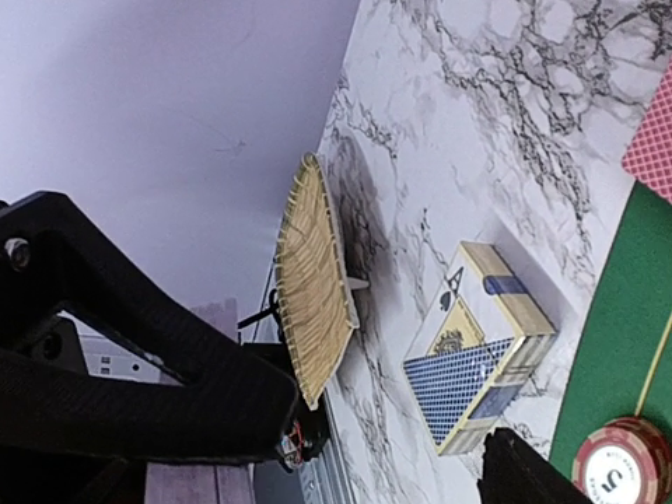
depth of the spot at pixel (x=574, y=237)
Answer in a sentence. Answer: The camera sees the spot at pixel (x=574, y=237) at a depth of 18.4 centimetres.
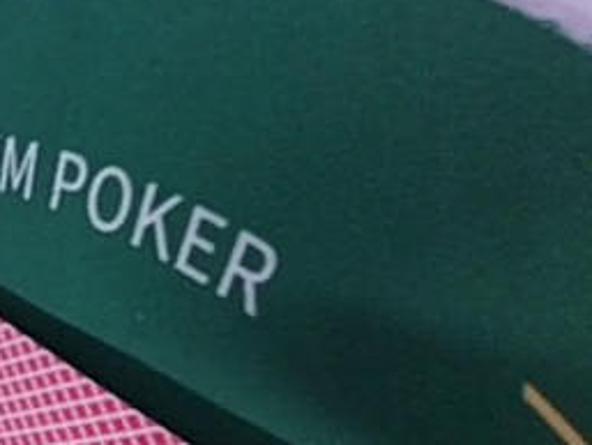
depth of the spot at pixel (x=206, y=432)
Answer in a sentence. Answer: The camera sees the spot at pixel (x=206, y=432) at a depth of 11.5 centimetres.
